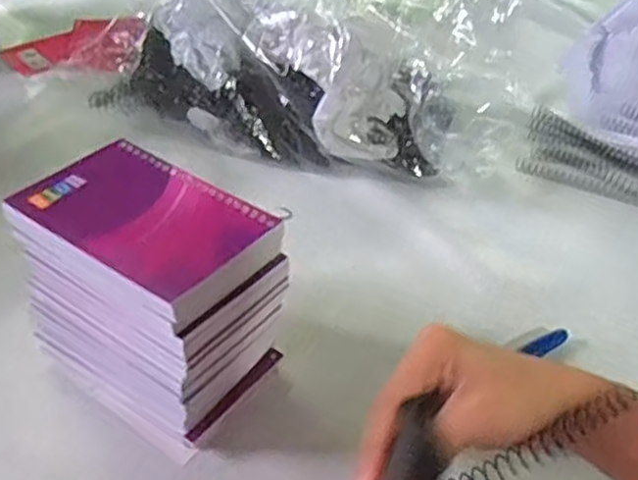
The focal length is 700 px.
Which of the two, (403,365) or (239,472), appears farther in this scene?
(239,472)

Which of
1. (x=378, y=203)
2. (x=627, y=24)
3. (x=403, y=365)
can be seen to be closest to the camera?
(x=403, y=365)

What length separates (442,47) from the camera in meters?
0.62

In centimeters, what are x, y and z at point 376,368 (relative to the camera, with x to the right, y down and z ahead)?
(3.9, 8.5, 46.7)

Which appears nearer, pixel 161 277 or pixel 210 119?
pixel 161 277

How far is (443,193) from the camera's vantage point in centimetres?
58.9

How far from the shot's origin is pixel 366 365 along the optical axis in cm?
47.1

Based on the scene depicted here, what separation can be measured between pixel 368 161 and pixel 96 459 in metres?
0.30

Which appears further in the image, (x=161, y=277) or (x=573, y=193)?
(x=573, y=193)

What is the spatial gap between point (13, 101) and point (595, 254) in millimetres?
560

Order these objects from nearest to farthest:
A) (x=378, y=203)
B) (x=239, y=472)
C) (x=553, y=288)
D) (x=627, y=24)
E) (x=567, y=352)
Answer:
(x=239, y=472)
(x=567, y=352)
(x=553, y=288)
(x=378, y=203)
(x=627, y=24)

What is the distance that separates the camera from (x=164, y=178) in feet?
1.34

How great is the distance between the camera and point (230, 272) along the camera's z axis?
363mm

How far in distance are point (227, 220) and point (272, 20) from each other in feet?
0.90

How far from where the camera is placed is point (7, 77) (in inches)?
28.77

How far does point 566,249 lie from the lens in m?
0.55

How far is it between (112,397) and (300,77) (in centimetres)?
27.1

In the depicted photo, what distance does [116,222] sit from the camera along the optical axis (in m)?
0.38

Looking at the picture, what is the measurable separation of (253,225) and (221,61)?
28.3cm

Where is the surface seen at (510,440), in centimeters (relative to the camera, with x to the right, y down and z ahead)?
(8.9, 9.3, 32.4)

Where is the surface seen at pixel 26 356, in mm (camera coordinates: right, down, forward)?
(-190, 76, 486)

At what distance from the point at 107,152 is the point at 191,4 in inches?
8.64

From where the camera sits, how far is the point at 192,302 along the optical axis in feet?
1.16
